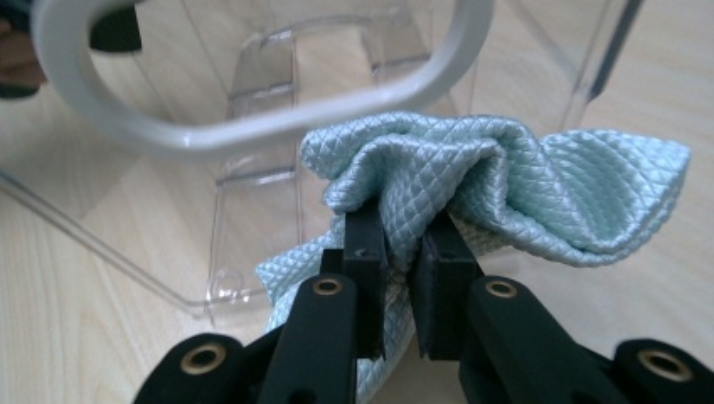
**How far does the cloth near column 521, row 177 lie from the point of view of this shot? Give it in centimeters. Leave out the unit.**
8.5

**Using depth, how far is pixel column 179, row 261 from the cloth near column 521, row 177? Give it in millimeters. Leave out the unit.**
168

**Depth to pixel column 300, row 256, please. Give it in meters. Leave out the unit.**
0.110

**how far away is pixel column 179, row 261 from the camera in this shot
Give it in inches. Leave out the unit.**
7.3

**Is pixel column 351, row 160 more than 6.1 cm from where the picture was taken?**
Yes.

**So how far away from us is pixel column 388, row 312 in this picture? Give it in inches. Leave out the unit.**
3.6

